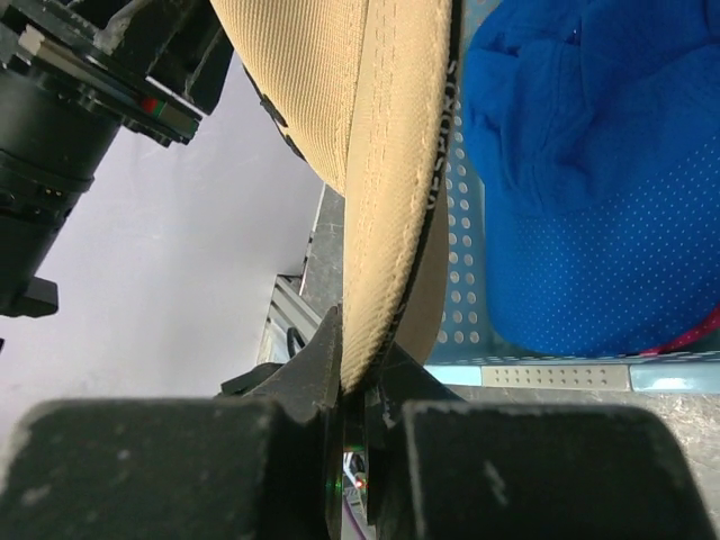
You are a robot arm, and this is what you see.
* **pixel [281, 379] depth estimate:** 86 millimeters
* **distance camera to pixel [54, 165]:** 181 millimeters
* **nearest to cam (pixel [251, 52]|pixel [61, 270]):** Pixel [251, 52]
